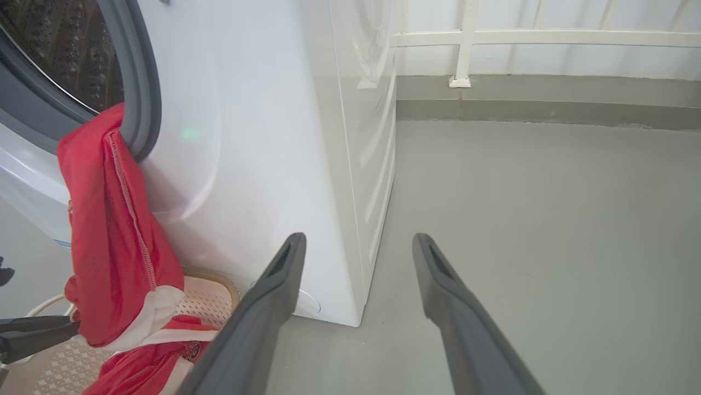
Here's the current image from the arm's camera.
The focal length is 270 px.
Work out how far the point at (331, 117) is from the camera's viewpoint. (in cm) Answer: 19.9 cm.
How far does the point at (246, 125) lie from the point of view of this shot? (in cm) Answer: 18.9 cm.
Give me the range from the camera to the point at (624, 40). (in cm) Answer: 69.0 cm.
